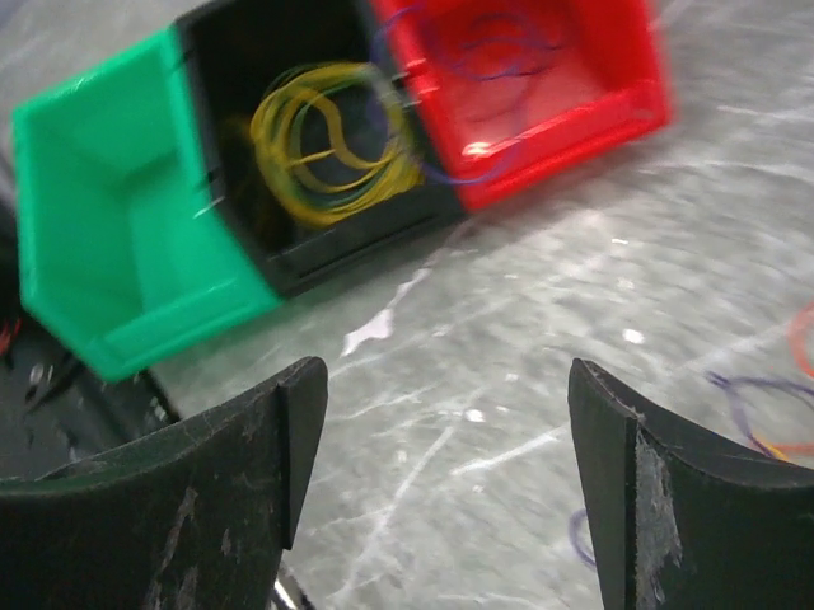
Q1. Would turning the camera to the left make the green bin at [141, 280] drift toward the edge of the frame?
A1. no

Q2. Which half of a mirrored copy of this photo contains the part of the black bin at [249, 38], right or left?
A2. right

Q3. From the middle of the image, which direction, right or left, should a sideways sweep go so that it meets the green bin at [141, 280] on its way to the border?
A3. left

